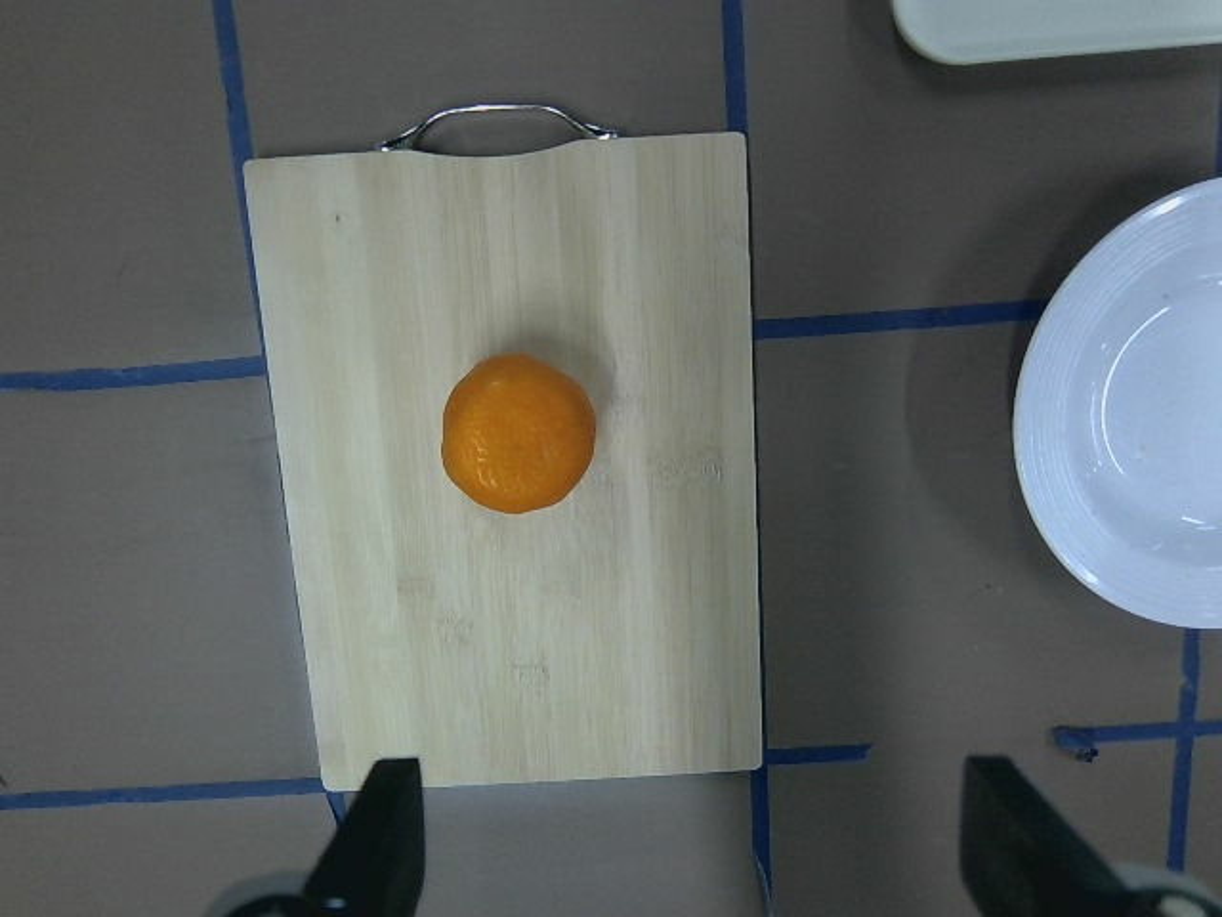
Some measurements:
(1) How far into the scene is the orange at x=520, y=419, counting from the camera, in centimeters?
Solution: The depth is 38.3 cm.
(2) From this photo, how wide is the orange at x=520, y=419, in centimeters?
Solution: I'd put it at 6.8 cm.
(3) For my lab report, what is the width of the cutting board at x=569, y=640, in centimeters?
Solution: 24.4 cm wide.
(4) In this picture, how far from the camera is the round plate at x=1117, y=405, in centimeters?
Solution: About 44.8 cm.
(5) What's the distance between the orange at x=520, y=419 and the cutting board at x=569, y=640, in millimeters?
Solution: Approximately 147 mm.
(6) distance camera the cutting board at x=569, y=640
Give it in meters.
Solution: Roughly 0.475 m from the viewpoint.
